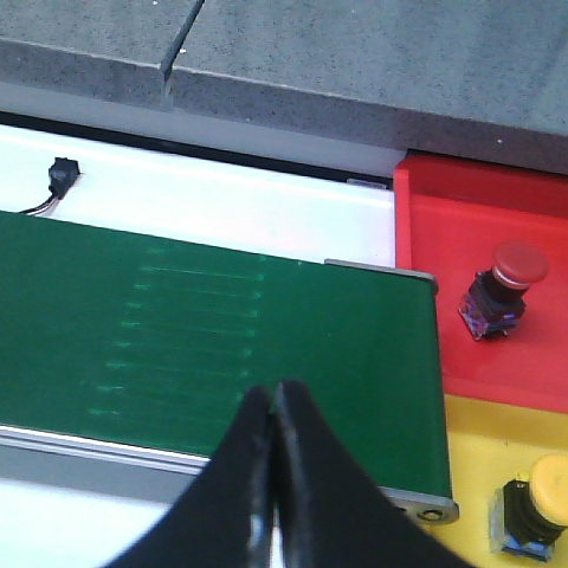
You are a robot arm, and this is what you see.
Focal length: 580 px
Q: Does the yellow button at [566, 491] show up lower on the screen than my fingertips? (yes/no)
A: yes
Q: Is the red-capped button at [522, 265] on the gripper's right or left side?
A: right
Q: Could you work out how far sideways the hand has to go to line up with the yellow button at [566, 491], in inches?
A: 5.7 in to the right
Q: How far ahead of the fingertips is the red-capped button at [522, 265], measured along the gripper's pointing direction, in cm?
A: ~26.6 cm
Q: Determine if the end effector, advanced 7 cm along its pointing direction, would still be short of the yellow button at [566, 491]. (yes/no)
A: yes
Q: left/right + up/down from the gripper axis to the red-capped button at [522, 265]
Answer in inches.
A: 6.6 in to the right, 2.5 in down
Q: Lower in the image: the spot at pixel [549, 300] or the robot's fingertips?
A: the robot's fingertips
